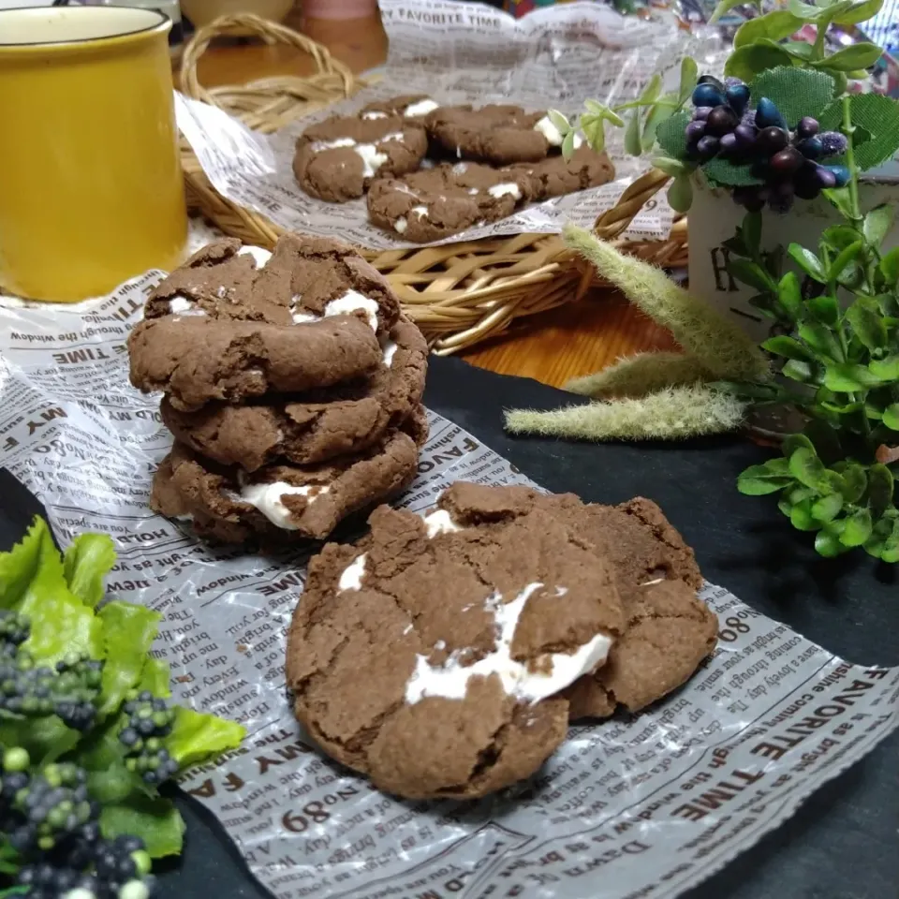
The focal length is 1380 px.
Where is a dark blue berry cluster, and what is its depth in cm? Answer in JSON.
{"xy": [761, 144], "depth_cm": 39.7}
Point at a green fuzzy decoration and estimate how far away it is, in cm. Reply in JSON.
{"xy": [637, 416], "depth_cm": 42.6}
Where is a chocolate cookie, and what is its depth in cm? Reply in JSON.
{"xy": [449, 644], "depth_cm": 33.9}
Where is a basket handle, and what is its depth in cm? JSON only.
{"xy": [267, 86], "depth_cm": 63.9}
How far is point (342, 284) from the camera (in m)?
0.40
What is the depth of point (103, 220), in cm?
48.1
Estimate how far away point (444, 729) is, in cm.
32.6
